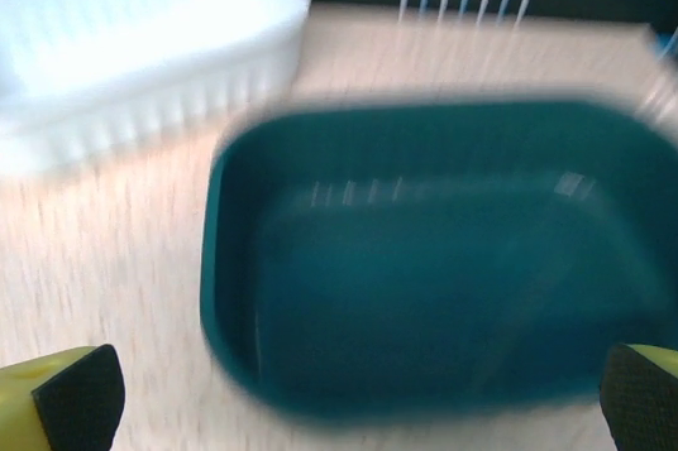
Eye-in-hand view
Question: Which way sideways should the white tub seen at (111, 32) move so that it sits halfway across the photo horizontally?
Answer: Right.

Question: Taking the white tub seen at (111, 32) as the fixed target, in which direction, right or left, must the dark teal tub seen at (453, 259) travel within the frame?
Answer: Left.

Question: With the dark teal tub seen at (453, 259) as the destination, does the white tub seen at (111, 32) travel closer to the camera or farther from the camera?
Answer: Closer.

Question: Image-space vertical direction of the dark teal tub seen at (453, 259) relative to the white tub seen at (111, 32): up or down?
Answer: Down.

